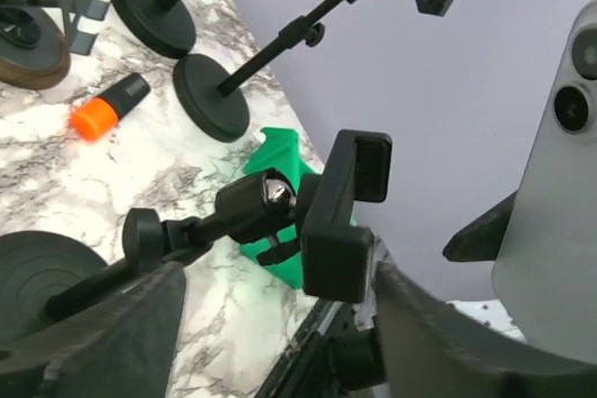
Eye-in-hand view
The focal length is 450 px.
**Using a depth slice that isolates whichever of the phone and the brown disc is nearer, would the slice contain the brown disc?
Options: yes | no**
no

**To correct an aim that landed on the phone when the brown disc was the target, which way in the image should it move, right or left?
Options: right | left**
left

**Which is horizontally closer to the right edge of the image, the phone or the brown disc?
Options: the brown disc | the phone**
the phone

**Would a camera move just long enough to touch the phone be too short to touch the brown disc?
Options: no | yes**
yes

